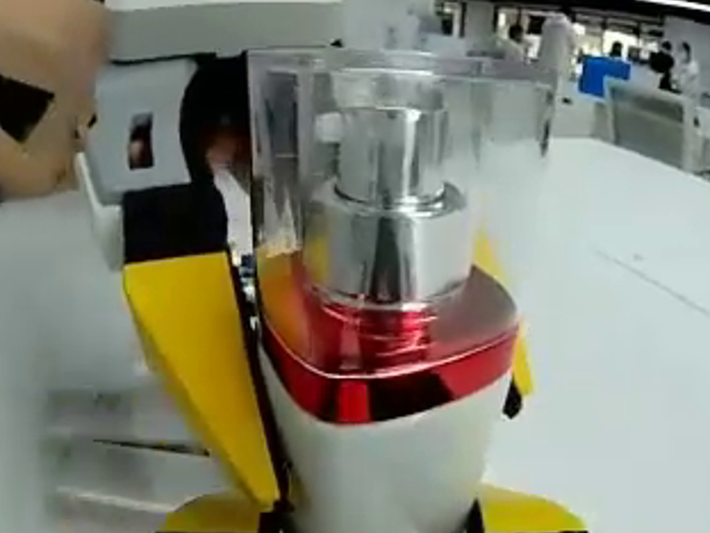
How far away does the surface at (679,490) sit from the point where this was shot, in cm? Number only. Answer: 17.3
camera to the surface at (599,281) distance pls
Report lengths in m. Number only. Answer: 0.367
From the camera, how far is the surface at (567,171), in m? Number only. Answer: 0.694
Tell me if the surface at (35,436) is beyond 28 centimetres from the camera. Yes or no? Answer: No.
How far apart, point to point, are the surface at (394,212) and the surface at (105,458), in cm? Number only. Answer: 16.9
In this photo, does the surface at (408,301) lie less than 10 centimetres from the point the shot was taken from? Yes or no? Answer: Yes.
